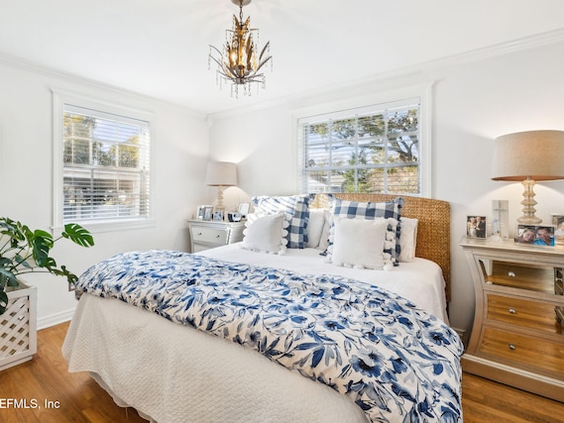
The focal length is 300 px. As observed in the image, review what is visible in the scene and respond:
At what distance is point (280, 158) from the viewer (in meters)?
3.60

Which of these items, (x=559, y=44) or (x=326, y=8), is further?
(x=559, y=44)

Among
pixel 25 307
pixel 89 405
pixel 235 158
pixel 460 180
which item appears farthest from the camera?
pixel 235 158

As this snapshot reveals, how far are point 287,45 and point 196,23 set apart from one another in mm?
693

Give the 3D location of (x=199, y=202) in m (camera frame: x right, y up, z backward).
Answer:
(-1.16, 0.12, -4.14)

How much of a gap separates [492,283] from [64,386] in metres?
2.91

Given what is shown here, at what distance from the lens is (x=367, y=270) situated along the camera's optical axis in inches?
81.4

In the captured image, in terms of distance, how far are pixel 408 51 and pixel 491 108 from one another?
807mm

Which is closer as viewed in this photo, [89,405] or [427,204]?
[89,405]

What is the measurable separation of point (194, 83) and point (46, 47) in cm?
123

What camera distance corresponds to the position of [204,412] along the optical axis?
3.59ft

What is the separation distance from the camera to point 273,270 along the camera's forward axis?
173cm

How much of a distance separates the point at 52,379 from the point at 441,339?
2343 mm

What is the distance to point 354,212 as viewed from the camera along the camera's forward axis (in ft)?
8.34

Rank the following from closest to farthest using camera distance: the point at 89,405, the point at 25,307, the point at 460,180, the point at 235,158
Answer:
1. the point at 89,405
2. the point at 25,307
3. the point at 460,180
4. the point at 235,158

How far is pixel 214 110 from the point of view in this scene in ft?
13.1

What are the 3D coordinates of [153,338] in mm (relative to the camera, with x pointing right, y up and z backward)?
(-597, -586, -1352)

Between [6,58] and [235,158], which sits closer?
[6,58]

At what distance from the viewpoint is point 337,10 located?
6.29 ft

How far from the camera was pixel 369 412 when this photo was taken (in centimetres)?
84

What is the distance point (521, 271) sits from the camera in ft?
6.70

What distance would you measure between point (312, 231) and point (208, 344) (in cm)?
176

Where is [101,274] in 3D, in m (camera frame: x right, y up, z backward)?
(-1.09, -0.38, -1.75)
